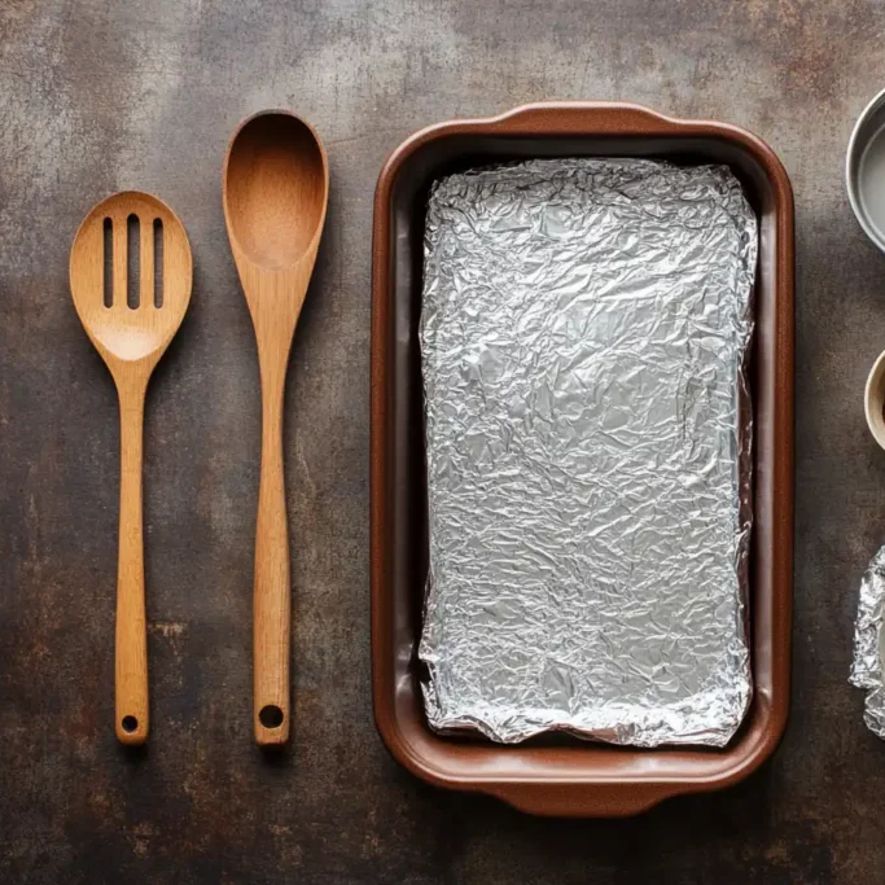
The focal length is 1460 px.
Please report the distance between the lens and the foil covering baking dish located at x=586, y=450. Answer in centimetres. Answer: Roughly 70.7 centimetres from the viewpoint.
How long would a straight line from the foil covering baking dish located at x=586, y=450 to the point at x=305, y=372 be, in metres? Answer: The distance is about 0.150 metres.
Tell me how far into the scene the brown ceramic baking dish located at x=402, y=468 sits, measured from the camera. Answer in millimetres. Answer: It's 697 millimetres away.
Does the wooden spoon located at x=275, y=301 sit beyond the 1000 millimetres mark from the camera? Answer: No
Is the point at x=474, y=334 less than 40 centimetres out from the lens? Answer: No
